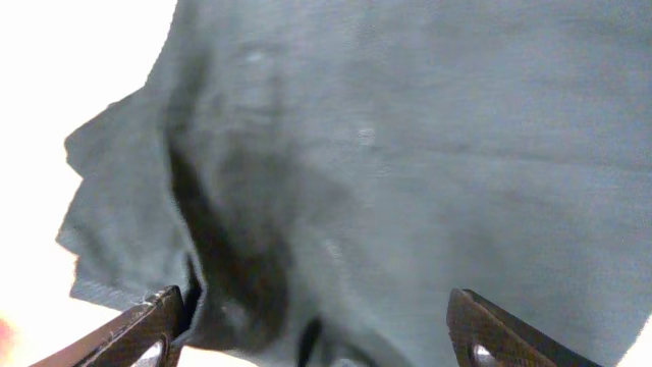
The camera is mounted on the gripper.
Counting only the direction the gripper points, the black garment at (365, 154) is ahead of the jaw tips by eighty-five millimetres.
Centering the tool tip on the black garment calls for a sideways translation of twenty-one millimetres right.
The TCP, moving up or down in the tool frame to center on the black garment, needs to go fifteen millimetres up.
